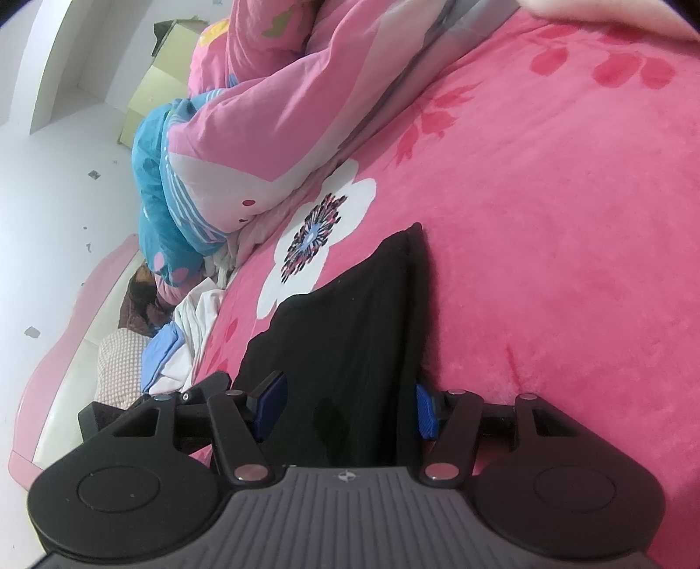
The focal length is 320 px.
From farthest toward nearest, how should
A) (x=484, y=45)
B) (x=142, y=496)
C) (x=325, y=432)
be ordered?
1. (x=484, y=45)
2. (x=325, y=432)
3. (x=142, y=496)

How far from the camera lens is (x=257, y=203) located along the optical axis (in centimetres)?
47.6

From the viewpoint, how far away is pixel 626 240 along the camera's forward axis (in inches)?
3.39

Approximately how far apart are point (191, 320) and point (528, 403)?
730 mm

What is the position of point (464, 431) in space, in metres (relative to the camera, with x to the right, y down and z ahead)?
(0.029, 0.032, 0.073)

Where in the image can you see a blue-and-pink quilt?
(174,210)

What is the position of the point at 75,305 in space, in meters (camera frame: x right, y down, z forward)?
(-1.325, 0.016, 1.187)

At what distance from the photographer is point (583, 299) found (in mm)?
94

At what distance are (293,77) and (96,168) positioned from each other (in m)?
2.22

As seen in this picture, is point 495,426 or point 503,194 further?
point 503,194

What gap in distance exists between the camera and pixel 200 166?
0.39 m

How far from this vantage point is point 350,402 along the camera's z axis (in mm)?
137

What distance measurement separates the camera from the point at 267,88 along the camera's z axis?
30.2cm

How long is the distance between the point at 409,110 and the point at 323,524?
407 millimetres

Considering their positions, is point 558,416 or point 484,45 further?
point 484,45

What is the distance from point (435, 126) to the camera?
0.895 feet

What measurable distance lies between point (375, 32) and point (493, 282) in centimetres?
31.6

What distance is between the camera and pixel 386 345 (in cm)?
13.5
